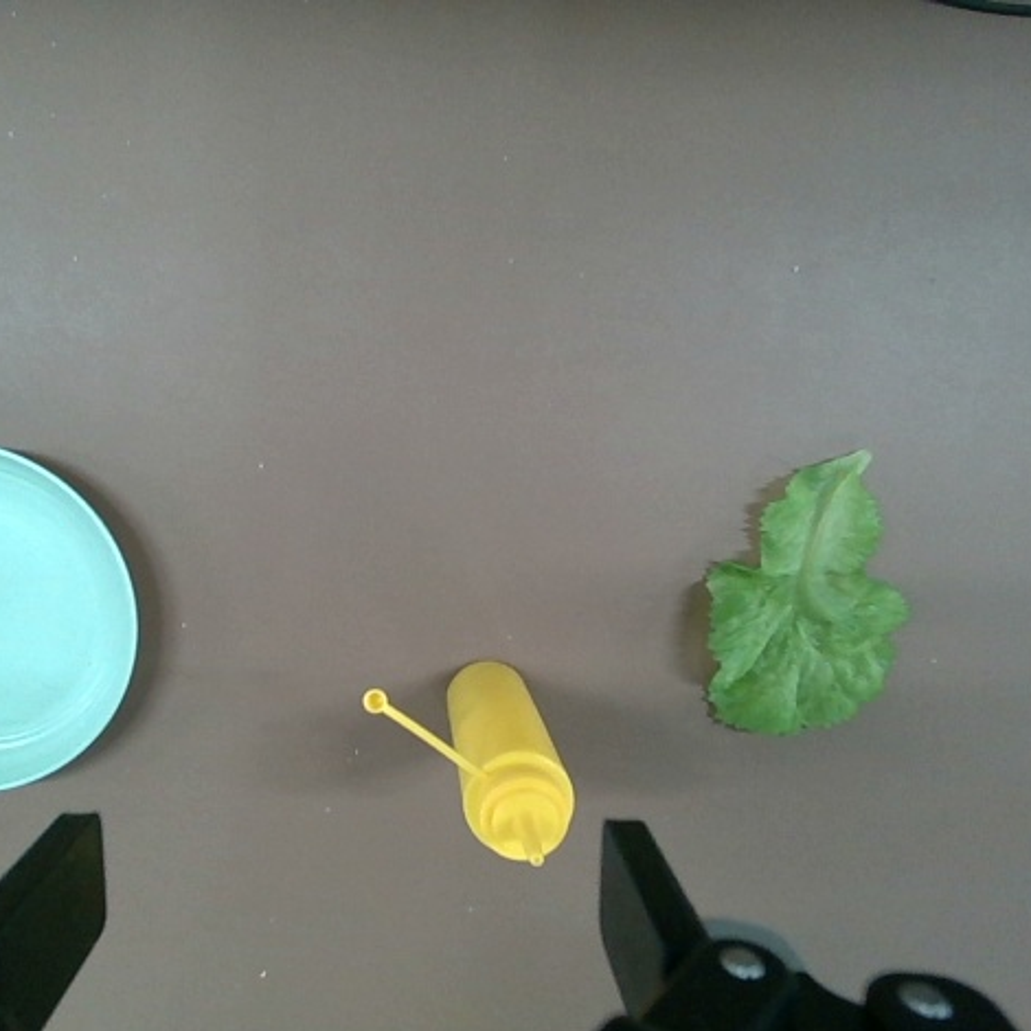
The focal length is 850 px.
Facing the same way as the lens, would the ruffled green lettuce leaf be off to your right or left?
A: right
B: left
A

Would the ruffled green lettuce leaf be right of centre in a horizontally flipped copy of this image?
A: no
B: yes
A

